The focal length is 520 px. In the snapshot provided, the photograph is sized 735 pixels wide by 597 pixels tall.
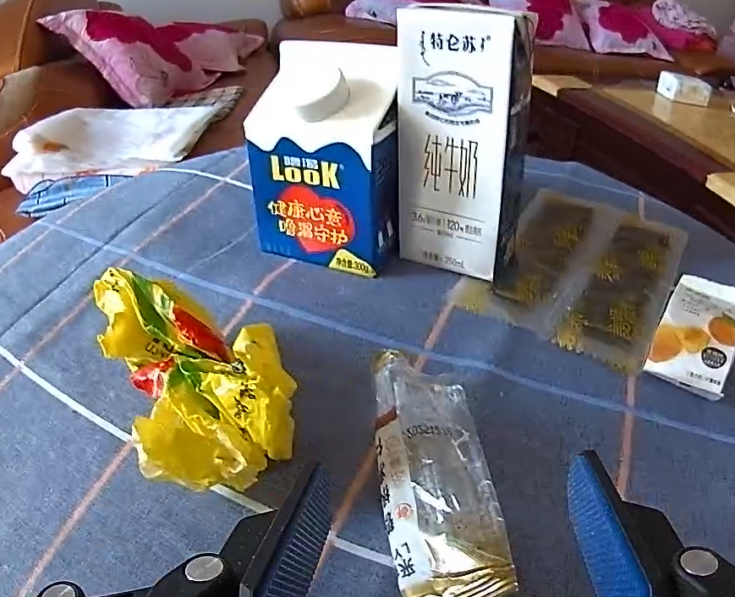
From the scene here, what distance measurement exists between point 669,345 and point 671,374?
0.014m

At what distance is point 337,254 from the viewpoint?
0.270m

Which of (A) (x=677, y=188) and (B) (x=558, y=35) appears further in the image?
(B) (x=558, y=35)

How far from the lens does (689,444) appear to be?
6.72 inches

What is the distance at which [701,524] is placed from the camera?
143mm

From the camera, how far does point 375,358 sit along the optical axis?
8.75 inches

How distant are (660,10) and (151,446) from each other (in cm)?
300.5

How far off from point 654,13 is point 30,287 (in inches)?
116.74

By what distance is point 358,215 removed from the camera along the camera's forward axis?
0.251 m

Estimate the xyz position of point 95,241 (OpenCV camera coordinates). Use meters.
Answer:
(-0.175, -0.038, 0.301)

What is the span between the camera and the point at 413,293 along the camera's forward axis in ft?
0.840

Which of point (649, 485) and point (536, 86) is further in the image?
point (536, 86)

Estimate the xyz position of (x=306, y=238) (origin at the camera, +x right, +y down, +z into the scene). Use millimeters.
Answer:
(-32, -32, 274)

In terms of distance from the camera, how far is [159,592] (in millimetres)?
68

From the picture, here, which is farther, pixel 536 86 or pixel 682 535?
pixel 536 86

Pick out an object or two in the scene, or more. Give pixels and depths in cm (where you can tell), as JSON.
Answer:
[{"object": "crumpled yellow wrapper", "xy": [198, 386], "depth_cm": 16.1}, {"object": "clear gold-ended wrapper", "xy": [439, 508]}]

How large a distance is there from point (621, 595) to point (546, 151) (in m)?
1.452

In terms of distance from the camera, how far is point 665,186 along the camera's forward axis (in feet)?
3.152
